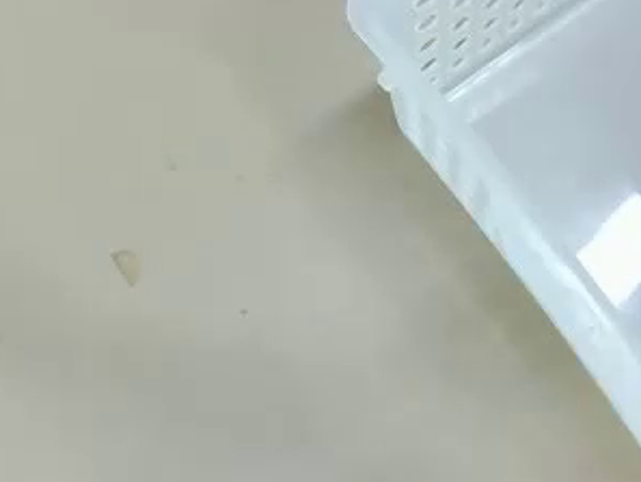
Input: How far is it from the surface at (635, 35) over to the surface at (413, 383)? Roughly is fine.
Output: 15 centimeters.
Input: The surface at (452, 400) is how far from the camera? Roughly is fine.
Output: 24 centimeters.
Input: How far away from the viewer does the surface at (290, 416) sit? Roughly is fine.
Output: 24 centimeters.
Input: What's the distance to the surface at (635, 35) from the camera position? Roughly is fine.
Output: 26 centimeters.
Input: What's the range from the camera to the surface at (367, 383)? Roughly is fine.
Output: 24 centimeters.
